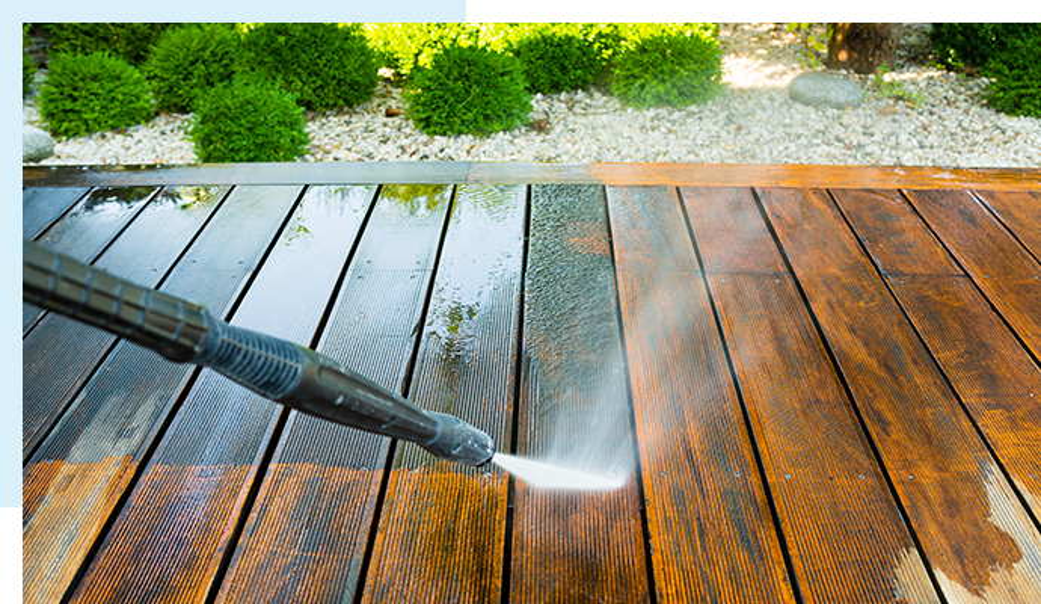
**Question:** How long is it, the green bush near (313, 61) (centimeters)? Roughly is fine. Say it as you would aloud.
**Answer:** sixty centimetres

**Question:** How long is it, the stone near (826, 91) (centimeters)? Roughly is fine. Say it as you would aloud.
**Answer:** thirty-four centimetres

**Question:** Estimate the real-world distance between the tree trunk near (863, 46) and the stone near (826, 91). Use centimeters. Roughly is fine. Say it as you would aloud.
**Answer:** forty-three centimetres

